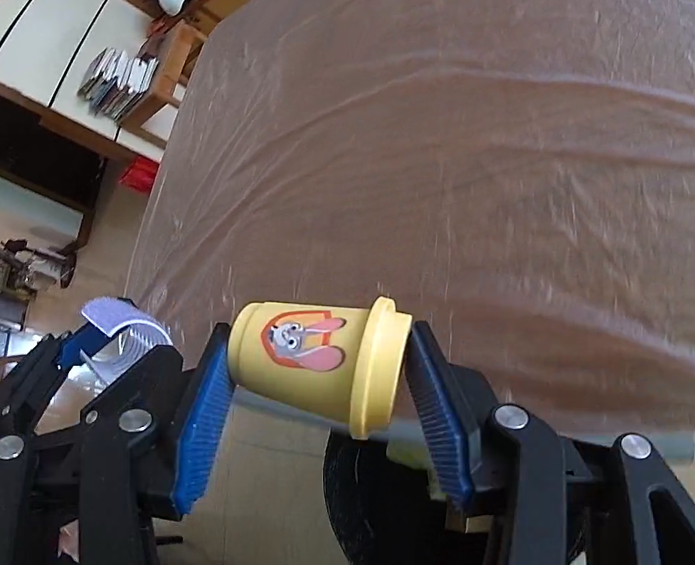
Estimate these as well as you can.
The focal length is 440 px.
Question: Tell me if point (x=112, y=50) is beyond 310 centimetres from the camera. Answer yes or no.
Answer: No

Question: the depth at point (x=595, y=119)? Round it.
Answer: 17 centimetres

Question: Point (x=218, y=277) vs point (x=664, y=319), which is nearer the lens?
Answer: Point (x=664, y=319)

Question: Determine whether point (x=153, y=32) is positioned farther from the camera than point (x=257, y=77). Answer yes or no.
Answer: Yes

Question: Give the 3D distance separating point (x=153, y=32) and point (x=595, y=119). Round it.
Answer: 230 centimetres

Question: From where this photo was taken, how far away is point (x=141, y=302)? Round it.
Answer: 40 centimetres

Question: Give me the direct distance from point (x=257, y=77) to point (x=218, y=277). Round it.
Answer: 20 centimetres

